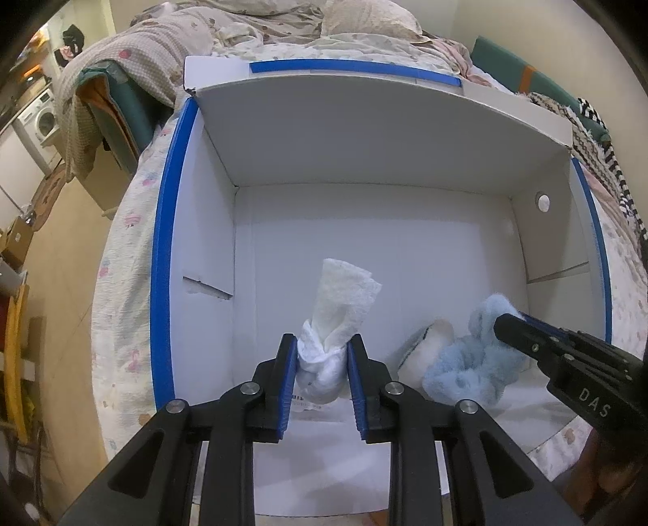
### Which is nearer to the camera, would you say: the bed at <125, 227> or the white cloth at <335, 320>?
I'd say the white cloth.

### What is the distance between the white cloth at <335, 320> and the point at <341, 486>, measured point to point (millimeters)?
Around 168 millimeters.

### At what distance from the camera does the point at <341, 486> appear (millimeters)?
I'd estimate 157 millimeters.

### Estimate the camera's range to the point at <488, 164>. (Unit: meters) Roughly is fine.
0.18 meters or so.

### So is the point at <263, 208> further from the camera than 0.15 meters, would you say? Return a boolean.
true

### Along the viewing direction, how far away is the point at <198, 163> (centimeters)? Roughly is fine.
The depth is 13 centimeters.

